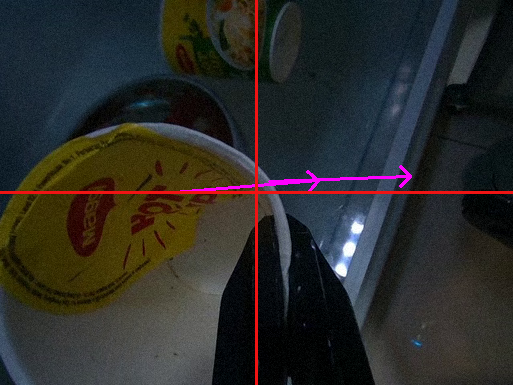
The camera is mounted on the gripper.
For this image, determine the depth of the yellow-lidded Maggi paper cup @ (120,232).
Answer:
About 109 millimeters
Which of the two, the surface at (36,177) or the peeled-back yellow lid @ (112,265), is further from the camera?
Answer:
The peeled-back yellow lid @ (112,265)
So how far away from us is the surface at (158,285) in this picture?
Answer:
About 133 millimeters
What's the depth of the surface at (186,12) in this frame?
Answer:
About 234 millimeters
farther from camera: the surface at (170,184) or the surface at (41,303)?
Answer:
The surface at (170,184)
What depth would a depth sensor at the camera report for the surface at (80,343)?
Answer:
About 96 millimeters
